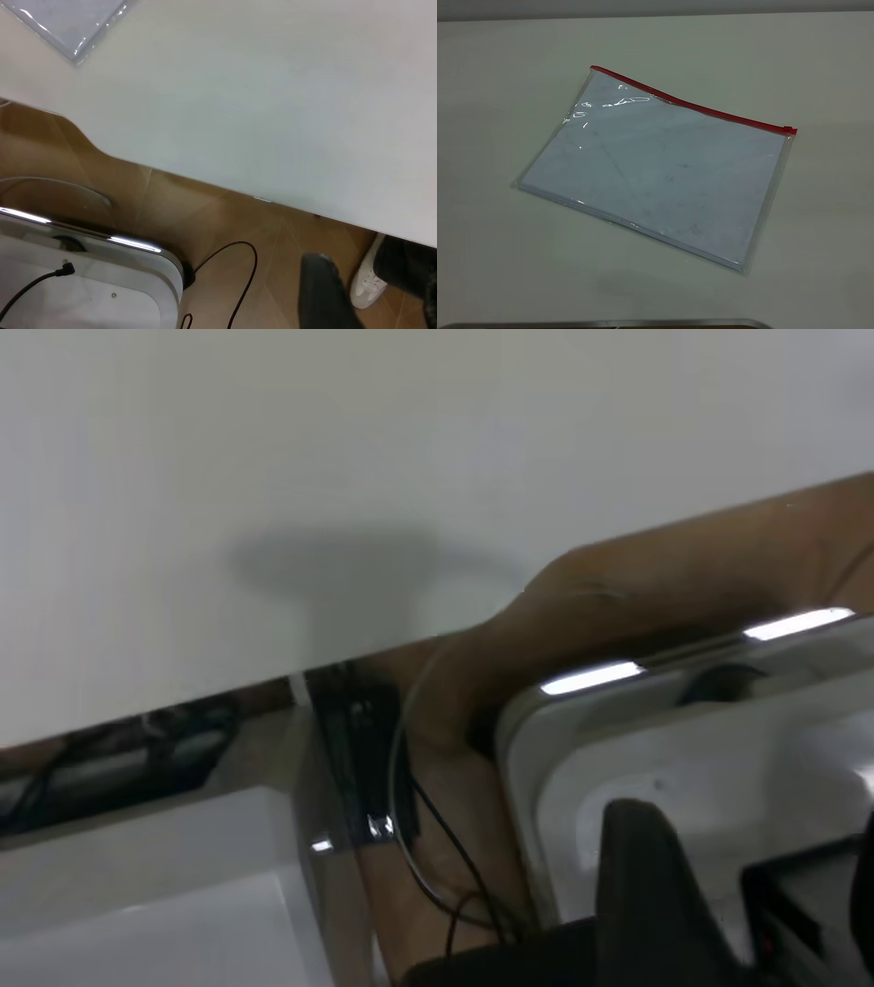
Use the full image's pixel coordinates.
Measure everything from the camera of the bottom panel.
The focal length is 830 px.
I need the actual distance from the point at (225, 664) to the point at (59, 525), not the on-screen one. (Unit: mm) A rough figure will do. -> 98 mm
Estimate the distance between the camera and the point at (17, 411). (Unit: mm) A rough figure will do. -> 382 mm
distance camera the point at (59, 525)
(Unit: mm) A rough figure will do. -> 393 mm
